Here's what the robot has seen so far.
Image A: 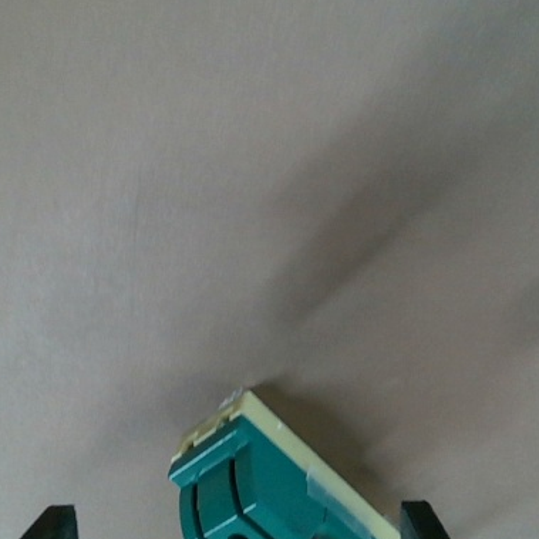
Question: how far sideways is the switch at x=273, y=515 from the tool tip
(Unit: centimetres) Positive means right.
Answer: +1.0

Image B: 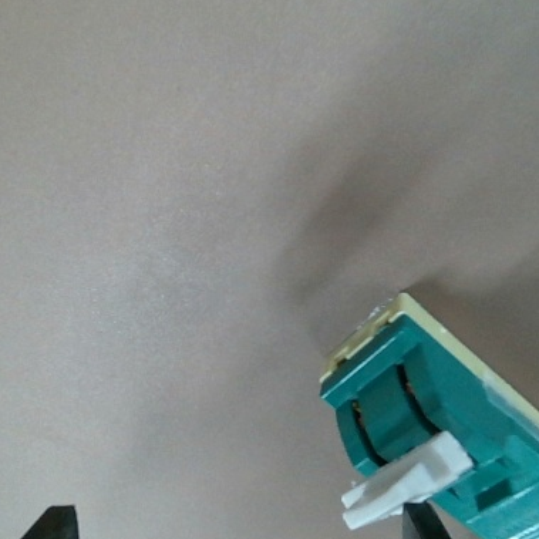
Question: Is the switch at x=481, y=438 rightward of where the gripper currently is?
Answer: yes

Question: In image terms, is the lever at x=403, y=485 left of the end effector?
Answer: no

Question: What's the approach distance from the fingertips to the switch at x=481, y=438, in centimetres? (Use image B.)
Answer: 0.7

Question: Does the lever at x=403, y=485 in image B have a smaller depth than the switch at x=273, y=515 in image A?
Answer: yes

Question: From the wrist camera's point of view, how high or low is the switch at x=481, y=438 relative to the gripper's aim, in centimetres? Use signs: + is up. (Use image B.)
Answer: +2.0

